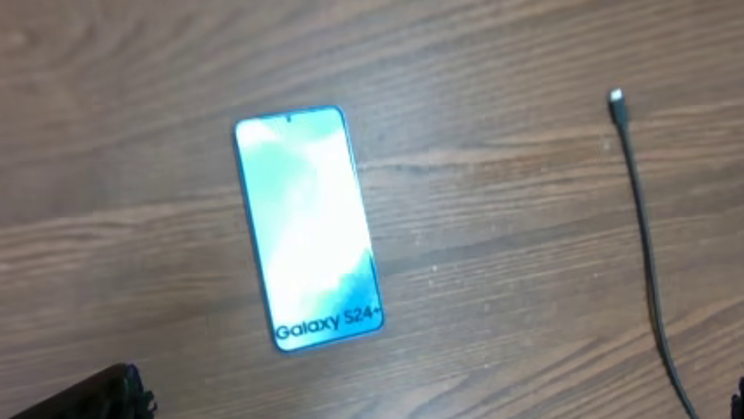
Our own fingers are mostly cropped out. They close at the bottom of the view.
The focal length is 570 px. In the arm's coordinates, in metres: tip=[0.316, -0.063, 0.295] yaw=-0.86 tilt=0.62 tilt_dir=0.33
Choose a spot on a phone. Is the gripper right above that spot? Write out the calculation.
Phone: at (314, 255)
Where the gripper would land: (316, 297)
Error right in the picture ≈ -0.002 m
Error up in the picture ≈ 0.028 m
Picture right, in the arm's axes = (cos(yaw), sin(yaw)) = (cos(-0.86), sin(-0.86)) = (0.652, -0.758)
Picture up, in the arm's axes = (-sin(yaw), cos(yaw)) = (0.758, 0.652)
Move = error right × picture right + error up × picture up = -0.002 × (0.652, -0.758) + 0.028 × (0.758, 0.652) = (0.020, 0.020) m
New position = tip + move = (0.316, -0.063) + (0.020, 0.020) = (0.336, -0.043) m
Distance to move = √(0.020² + 0.020²) = 0.028 m
Lined up (within 0.02 m)? 0.028 ≥ 0.02, so no
